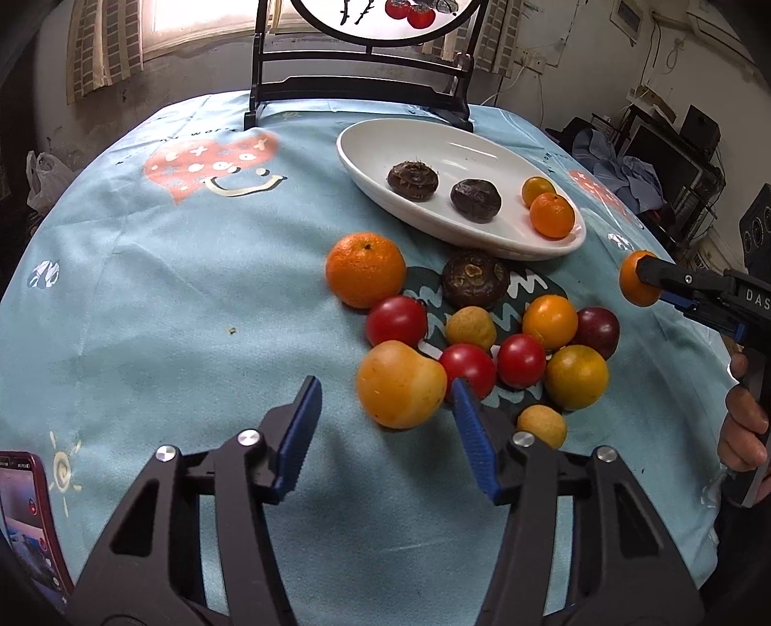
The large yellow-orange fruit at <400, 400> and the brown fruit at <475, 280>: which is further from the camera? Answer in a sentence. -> Checking the large yellow-orange fruit at <400, 400> against the brown fruit at <475, 280>, the farther from the camera turns out to be the brown fruit.
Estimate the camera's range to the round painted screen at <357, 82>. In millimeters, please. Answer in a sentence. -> The z-distance from the camera to the round painted screen at <357, 82> is 375 mm.
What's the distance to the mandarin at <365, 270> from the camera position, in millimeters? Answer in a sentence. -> The z-distance from the camera to the mandarin at <365, 270> is 151 mm.
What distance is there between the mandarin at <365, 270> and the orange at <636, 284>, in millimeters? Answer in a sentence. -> distance from the mandarin at <365, 270> to the orange at <636, 284> is roughly 176 mm
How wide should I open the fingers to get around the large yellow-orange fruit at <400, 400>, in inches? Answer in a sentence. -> The physical width of the large yellow-orange fruit at <400, 400> comes out to 1.5 in.
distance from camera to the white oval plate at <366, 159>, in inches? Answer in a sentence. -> From the viewpoint of this photo, the white oval plate at <366, 159> is 10.4 in away.
